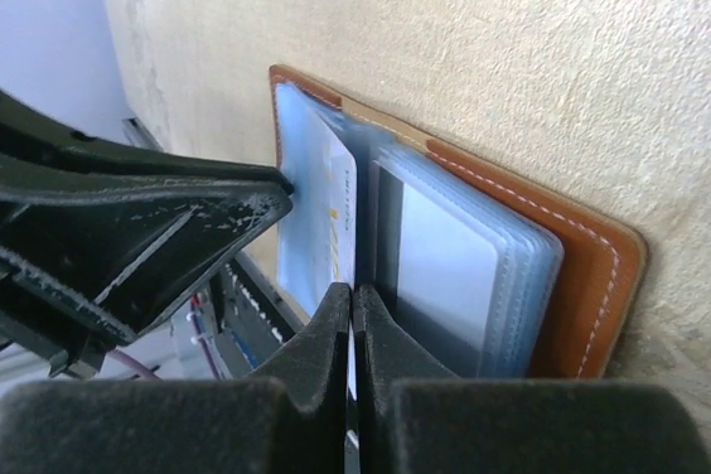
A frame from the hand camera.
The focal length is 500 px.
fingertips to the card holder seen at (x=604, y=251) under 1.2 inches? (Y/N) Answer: N
